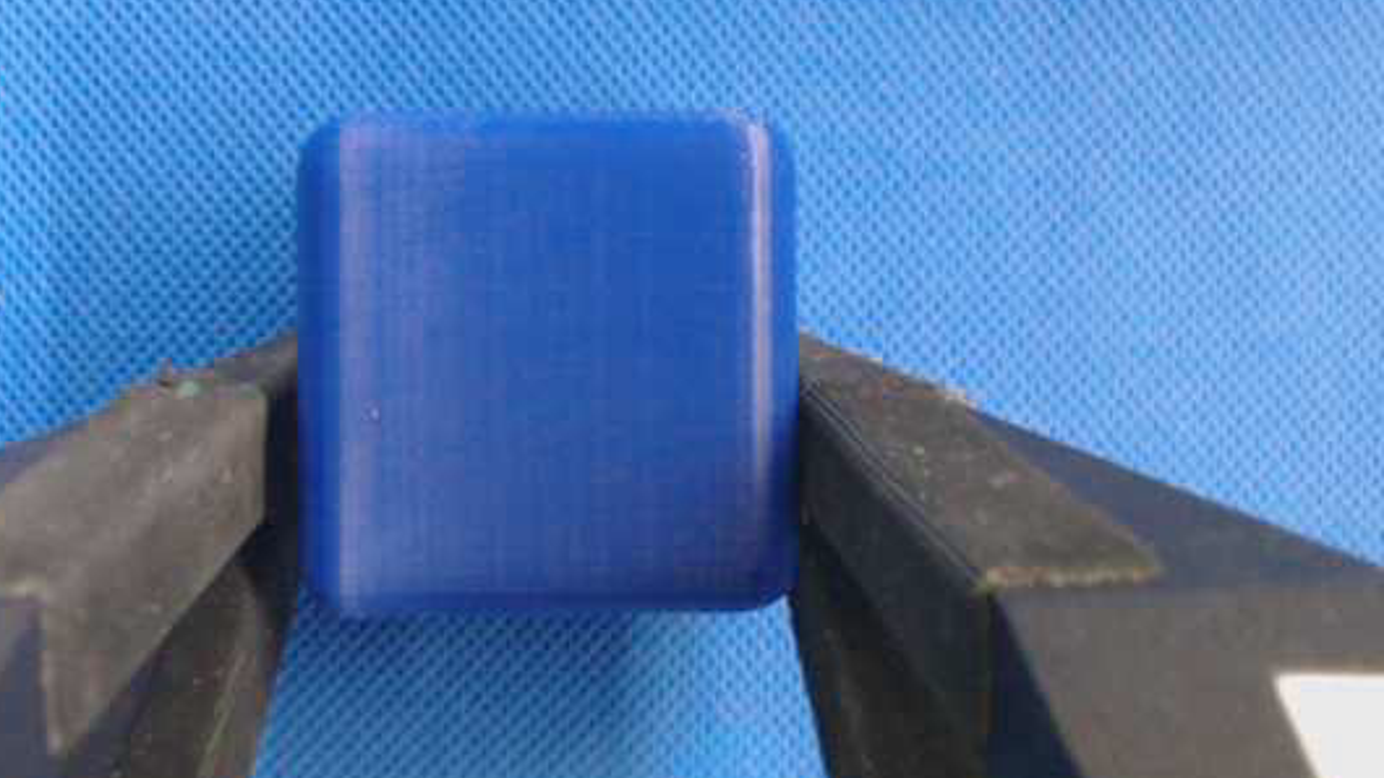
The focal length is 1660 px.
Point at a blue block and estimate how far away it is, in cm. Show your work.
Location: (552, 322)
Edges: (301, 368), (795, 364)
Size in the image = √((795 - 301)² + (368 - 364)²) = 494 px
Actual size ≈ 4.1 cm
Depth = focal length · actual size / size in the image = 1660 · 4.1 / 494 = 13.8 cm
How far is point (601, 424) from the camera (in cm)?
13.5
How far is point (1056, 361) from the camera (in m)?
0.182
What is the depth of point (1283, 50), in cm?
18.2
